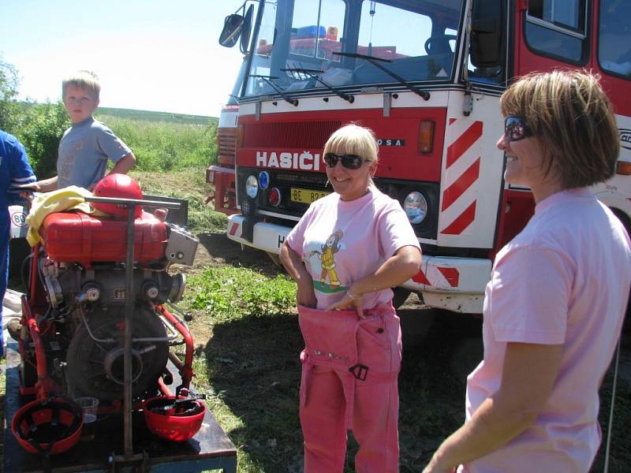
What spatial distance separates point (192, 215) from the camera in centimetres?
1045

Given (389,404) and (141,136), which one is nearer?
(389,404)

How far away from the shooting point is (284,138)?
503 centimetres

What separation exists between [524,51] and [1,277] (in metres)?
3.98

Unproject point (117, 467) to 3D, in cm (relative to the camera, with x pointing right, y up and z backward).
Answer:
(-85, -99, -255)

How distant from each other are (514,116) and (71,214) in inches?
83.6

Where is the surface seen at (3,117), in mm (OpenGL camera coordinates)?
(-7395, 2814, -14164)

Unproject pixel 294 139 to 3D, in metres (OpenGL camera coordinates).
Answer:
(-0.17, 0.80, -4.91)

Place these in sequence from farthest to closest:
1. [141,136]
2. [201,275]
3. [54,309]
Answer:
[141,136]
[201,275]
[54,309]

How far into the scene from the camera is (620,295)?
51.8 inches

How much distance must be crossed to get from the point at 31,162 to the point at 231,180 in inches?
242

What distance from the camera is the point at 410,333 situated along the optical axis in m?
5.59

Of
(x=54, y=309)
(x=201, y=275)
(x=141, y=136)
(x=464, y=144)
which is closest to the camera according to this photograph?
(x=54, y=309)

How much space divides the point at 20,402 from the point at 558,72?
3.05 meters

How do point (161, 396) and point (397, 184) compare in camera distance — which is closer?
point (161, 396)

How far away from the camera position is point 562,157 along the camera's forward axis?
133cm

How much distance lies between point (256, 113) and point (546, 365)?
4426mm

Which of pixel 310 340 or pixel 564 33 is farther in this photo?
pixel 564 33

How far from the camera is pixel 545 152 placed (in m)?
1.35

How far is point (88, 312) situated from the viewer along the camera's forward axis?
9.36 ft

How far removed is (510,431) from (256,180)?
14.5ft

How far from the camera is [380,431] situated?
256 cm

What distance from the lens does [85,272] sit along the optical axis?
285 centimetres
